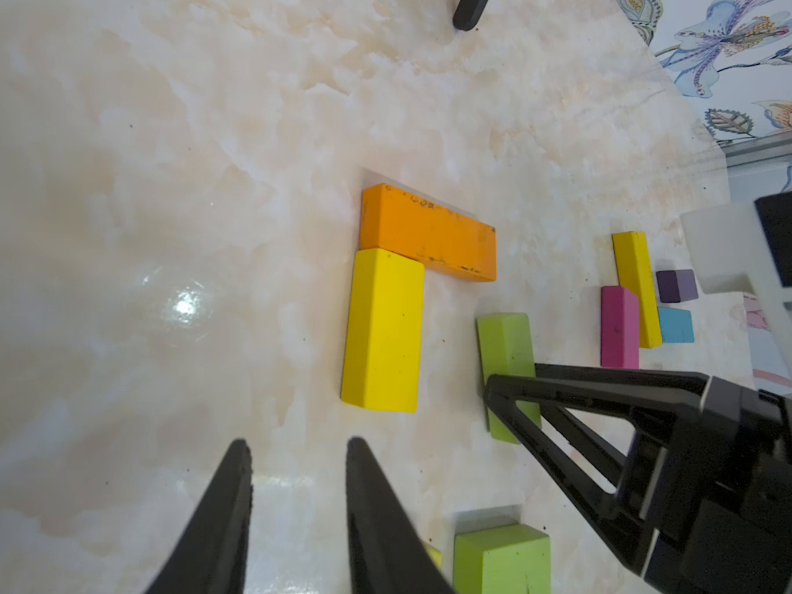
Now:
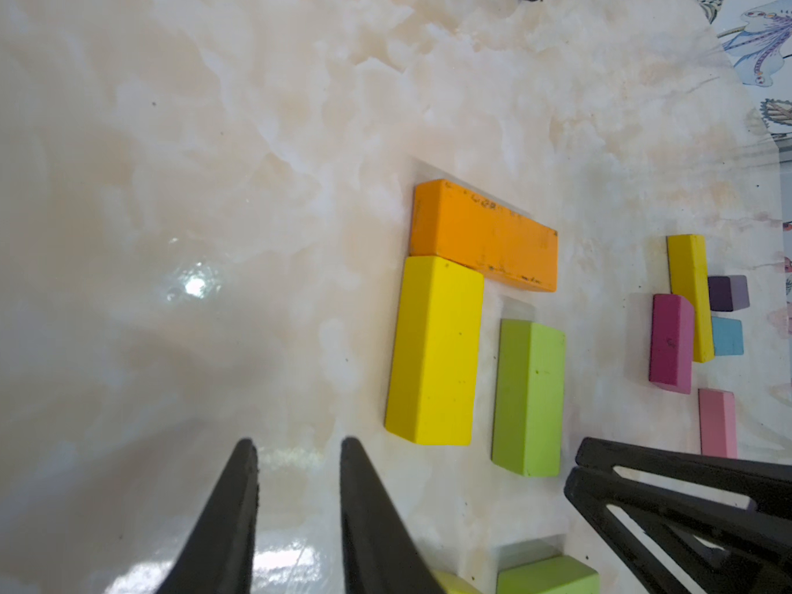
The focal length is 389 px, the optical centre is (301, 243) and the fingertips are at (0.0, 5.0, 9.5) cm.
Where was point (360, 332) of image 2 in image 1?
[316, 315]
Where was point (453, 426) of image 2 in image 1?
[399, 394]
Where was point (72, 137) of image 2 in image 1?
[63, 154]
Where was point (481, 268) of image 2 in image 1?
[422, 259]
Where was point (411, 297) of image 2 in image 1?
[360, 284]
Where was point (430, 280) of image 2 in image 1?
[374, 268]
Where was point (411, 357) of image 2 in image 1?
[360, 335]
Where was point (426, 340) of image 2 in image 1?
[371, 320]
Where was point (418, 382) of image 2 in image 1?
[366, 355]
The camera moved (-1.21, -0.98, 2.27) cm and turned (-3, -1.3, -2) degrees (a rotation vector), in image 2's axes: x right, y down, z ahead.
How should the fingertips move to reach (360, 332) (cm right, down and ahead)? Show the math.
Match in image 1: (316, 315)
Lens distortion: small
Without the rotation = (316, 315) rotated by (3, 1.3, 2) degrees = (323, 295)
Disparity in x = 323 - 360 = -37 px
Pixels from centre = 323 - 301 = 22 px
Depth = (focal length * move right - pixels from centre * move ahead) / disparity = (389 * (-1.21) - 22 * 2.27) / (-37) = (-470.69 - 49.94) / (-37) = -520.63 / (-37) = 14.1 cm
Right of the camera: about 2.1 cm
Down from the camera: about 3.0 cm
Offset = (right, down, depth) - fingertips = (2.1, 3.0, 14.1) - (0.0, 5.0, 9.5) = (2.1, -2.0, 4.6) cm
Is that point where the fingertips would close? no
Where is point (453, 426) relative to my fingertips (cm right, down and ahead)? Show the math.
Match in image 1: (399, 394)
Lens distortion: small
Without the rotation = (399, 394) rotated by (3, 1.3, 2) degrees = (402, 375)
Disparity in x = 402 - 453 = -51 px
Pixels from centre = 402 - 301 = 101 px
Depth = (focal length * move right - pixels from centre * move ahead) / disparity = (389 * (-1.21) - 101 * 2.27) / (-51) = (-470.69 - 229.27) / (-51) = -699.96 / (-51) = 13.7 cm
Right of the camera: about 5.4 cm
Down from the camera: about 6.0 cm
Offset = (right, down, depth) - fingertips = (5.4, 6.0, 13.7) - (0.0, 5.0, 9.5) = (5.4, 1.0, 4.2) cm
Is that point where the fingertips would close? no
